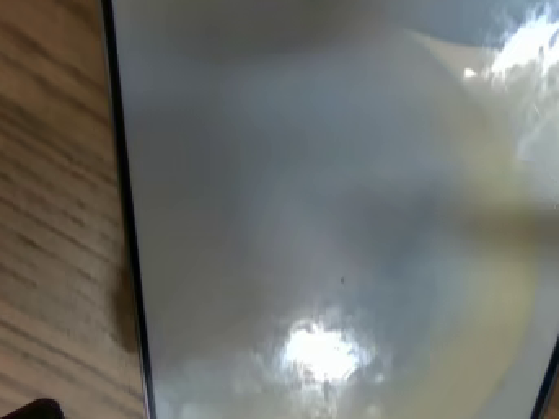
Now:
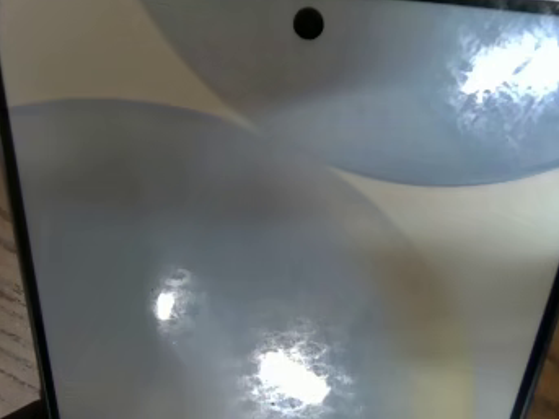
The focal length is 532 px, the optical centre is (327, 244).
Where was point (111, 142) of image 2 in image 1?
[225, 19]
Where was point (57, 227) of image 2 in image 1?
[168, 106]
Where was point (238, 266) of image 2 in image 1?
[335, 147]
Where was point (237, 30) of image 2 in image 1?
out of view
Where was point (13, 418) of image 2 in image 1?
on the gripper
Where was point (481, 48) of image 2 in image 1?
out of view
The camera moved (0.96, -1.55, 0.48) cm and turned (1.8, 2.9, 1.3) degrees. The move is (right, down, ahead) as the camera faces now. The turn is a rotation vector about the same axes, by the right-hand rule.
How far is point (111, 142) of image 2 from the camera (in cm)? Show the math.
Match in image 1: (225, 19)
Lens distortion: small
Without the rotation = (225, 19) rotated by (-1.8, -2.9, -1.3) degrees = (193, 39)
Parallax in y = 39 − 142 = -103 px
Pixels from centre = 39 − 244 = -205 px
Depth = (focal length × move down − pixels from centre × move ahead) / parallax = (532 × (-1.55) − (-205) × 0.48) / (-103) = (-824.6 − (-98.4)) / (-103) = -726.2 / (-103) = 7.1 cm
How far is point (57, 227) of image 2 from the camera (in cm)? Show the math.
Match in image 1: (168, 106)
Lens distortion: small
Without the rotation = (168, 106) rotated by (-1.8, -2.9, -1.3) degrees = (137, 126)
Parallax in y = 126 − 227 = -101 px
Pixels from centre = 126 − 244 = -118 px
Depth = (focal length × move down − pixels from centre × move ahead) / parallax = (532 × (-1.55) − (-118) × 0.48) / (-101) = (-824.6 − (-56.64)) / (-101) = -767.96 / (-101) = 7.6 cm
